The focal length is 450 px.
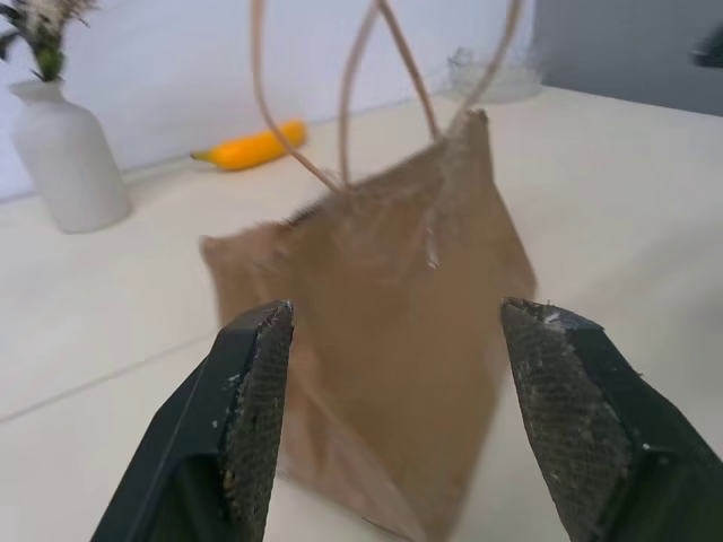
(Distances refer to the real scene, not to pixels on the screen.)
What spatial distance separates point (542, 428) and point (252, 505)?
52 mm

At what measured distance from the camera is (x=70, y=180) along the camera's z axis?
433 mm

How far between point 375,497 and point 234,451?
14.2 centimetres

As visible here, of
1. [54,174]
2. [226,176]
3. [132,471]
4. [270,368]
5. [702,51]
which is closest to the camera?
[132,471]

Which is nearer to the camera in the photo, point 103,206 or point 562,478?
point 562,478

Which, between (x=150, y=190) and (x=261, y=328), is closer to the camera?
(x=261, y=328)

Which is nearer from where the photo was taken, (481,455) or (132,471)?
(132,471)

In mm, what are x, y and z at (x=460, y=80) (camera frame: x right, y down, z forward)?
(152, -311, 717)

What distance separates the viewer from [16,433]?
9.99 inches

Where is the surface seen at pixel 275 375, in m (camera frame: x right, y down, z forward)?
(-0.017, 0.019, 0.083)

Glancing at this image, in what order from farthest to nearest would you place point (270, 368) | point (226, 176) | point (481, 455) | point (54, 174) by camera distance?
point (226, 176) → point (54, 174) → point (481, 455) → point (270, 368)

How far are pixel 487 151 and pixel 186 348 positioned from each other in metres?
0.227

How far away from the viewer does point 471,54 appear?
773 mm

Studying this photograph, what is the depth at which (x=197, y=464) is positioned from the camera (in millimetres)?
58

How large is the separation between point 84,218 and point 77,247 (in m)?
0.036

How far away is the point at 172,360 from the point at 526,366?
0.260 meters

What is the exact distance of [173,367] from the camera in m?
0.286

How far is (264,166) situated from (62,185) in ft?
0.737

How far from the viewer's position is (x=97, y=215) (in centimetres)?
46.1

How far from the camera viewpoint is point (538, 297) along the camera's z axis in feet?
0.986

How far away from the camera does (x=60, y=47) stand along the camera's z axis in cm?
39.9

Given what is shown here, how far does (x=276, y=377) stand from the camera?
0.274ft

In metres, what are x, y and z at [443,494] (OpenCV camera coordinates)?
(0.033, 0.093, 0.189)
